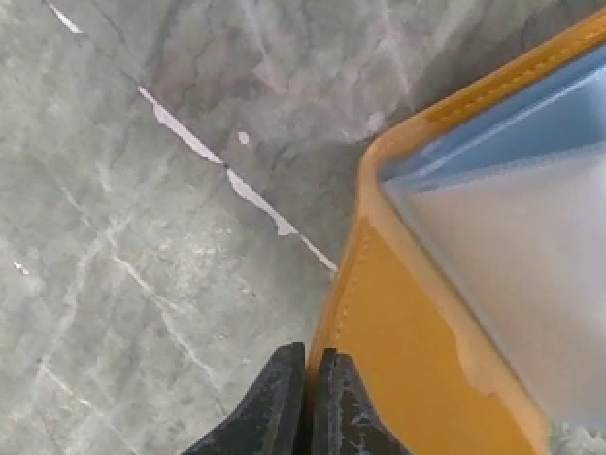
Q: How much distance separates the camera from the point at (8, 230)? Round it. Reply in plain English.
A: In camera coordinates, the point at (8, 230) has a depth of 19 centimeters.
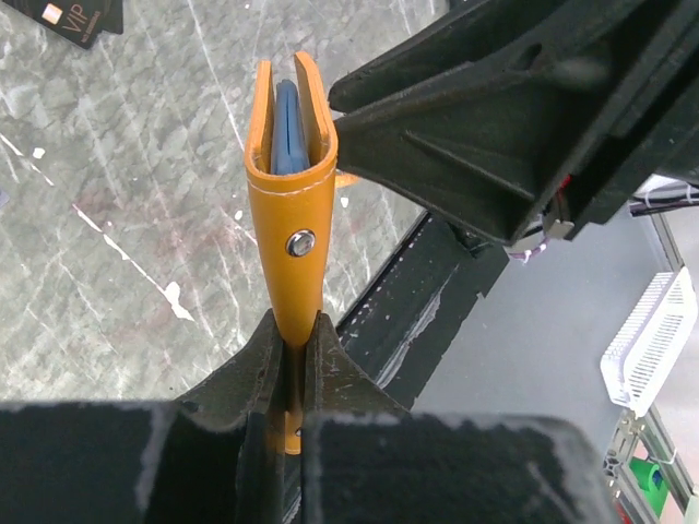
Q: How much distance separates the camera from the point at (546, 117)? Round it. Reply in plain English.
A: In camera coordinates, the point at (546, 117) has a depth of 15 centimeters.
